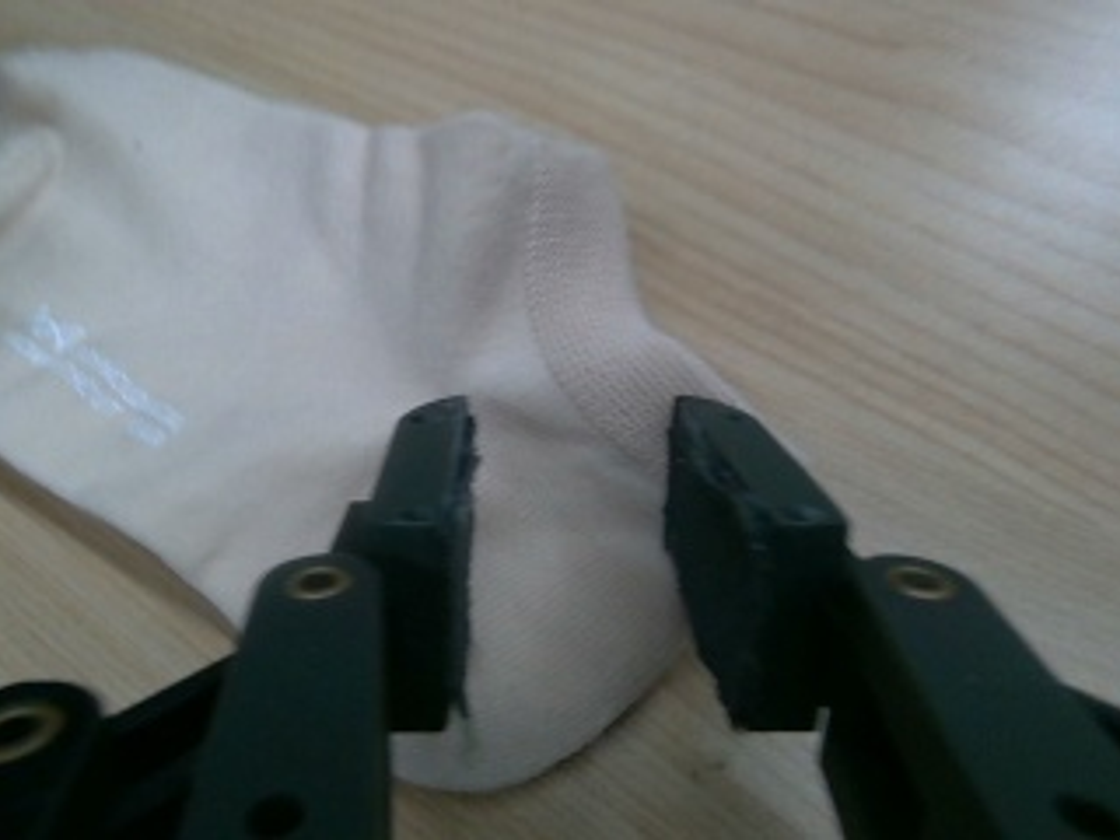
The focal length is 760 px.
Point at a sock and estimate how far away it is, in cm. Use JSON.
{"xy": [257, 271], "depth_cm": 12.7}
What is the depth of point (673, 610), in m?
0.093
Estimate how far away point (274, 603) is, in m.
0.064
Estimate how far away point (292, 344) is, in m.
0.117
